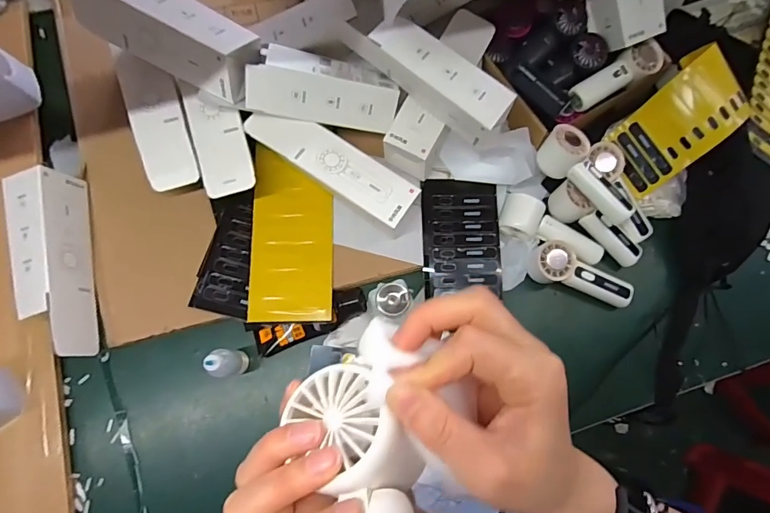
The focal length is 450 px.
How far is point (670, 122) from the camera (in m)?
0.632
